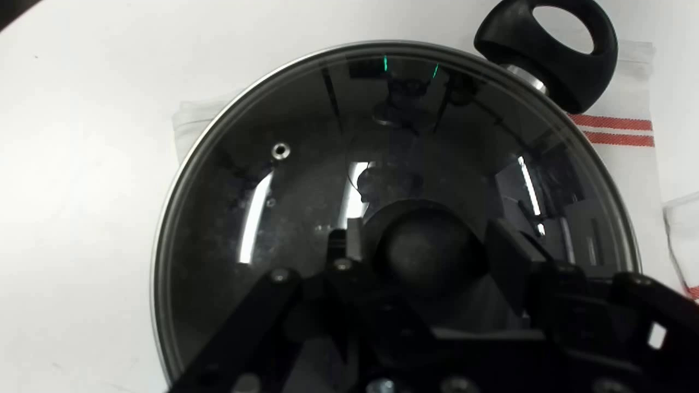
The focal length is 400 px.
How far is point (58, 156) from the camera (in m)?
0.31
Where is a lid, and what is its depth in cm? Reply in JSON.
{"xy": [389, 129], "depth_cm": 27.9}
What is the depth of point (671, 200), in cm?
34.7
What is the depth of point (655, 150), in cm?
35.3
